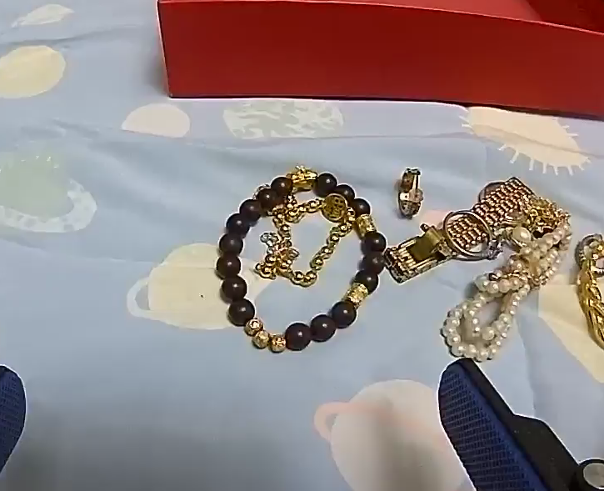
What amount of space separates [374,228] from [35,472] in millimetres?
136

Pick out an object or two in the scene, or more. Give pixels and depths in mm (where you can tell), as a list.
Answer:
- gold watch band (475,224)
- empty red box (398,57): 214 mm
- small ring (409,192)
- pearl strand (498,309)
- dark bead bracelet (302,267)

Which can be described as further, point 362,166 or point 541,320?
point 362,166

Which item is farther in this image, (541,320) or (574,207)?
(574,207)

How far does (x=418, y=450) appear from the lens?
0.453 ft

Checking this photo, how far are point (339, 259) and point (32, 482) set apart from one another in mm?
121

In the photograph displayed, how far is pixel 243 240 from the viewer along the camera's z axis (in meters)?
0.171

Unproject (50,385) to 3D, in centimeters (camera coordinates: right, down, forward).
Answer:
(-7.4, 4.3, 13.7)

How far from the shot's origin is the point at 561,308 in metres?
0.171

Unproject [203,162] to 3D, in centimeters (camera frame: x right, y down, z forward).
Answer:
(-3.8, -3.2, 19.7)

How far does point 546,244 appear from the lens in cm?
17.1

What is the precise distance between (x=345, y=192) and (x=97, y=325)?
99mm

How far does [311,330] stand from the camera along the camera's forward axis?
0.513 ft

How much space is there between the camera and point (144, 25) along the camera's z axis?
0.259 meters

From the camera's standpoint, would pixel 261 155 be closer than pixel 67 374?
No

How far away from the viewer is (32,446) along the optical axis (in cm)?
12.5

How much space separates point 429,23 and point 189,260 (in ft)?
0.451

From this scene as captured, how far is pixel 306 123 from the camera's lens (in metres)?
0.219
